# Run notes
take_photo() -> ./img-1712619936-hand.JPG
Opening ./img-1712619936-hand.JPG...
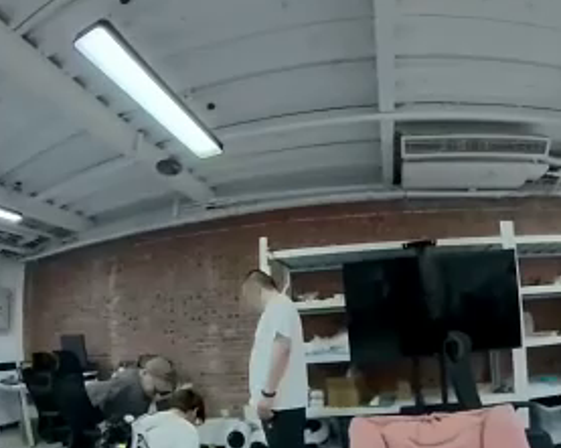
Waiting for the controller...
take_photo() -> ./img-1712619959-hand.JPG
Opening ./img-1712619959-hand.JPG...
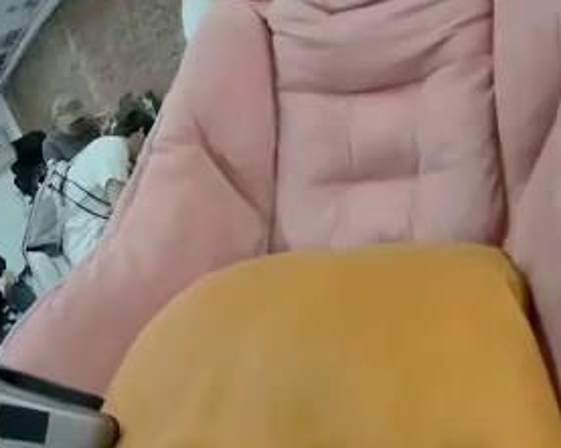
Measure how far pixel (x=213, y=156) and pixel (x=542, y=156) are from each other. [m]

0.43 m

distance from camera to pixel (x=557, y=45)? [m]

0.22 m

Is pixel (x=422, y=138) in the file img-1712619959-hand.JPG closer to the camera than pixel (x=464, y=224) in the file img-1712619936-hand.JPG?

Yes

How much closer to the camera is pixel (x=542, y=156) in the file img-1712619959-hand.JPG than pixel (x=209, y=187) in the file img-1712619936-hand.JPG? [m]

3.54 m

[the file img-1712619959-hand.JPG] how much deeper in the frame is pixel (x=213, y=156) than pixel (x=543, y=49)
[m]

0.25 m

